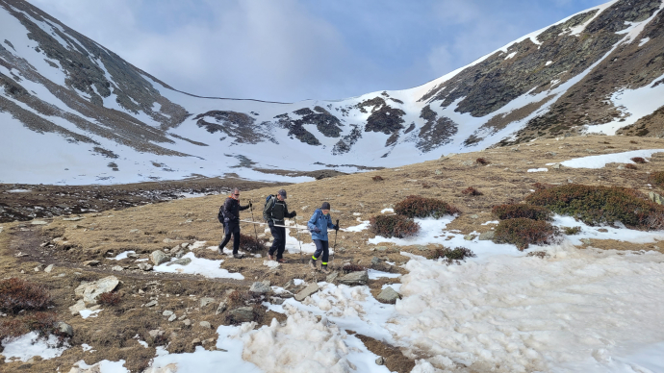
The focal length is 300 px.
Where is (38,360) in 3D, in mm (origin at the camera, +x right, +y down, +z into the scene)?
(-4984, 2954, 5082)

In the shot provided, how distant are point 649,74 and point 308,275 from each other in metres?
92.4

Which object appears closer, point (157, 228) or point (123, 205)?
point (157, 228)

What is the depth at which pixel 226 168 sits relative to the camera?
240 feet

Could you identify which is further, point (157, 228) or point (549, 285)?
point (157, 228)

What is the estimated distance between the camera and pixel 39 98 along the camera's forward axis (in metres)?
64.9

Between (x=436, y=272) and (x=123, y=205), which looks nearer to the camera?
(x=436, y=272)

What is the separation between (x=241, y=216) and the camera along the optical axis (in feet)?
61.7

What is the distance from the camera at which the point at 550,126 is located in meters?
66.8

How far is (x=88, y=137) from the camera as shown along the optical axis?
2299 inches

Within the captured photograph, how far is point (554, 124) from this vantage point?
221 feet

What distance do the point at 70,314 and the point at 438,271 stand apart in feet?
30.1

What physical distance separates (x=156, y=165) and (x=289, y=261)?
192 ft

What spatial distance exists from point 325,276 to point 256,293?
2.27 metres

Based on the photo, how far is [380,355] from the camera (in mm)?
5473

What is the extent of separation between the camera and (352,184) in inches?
1003

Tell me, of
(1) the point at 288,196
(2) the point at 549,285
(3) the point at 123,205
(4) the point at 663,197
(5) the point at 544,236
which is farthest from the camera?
(3) the point at 123,205

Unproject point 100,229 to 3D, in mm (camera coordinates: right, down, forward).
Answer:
(-11794, 2182, 15227)

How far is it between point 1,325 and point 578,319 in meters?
11.1

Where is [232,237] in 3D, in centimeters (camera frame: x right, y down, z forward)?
(-447, 231, 1341)

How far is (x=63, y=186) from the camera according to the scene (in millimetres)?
35062

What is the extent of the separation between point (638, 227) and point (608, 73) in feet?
313

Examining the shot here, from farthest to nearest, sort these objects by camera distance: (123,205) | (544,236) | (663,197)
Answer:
(123,205), (663,197), (544,236)
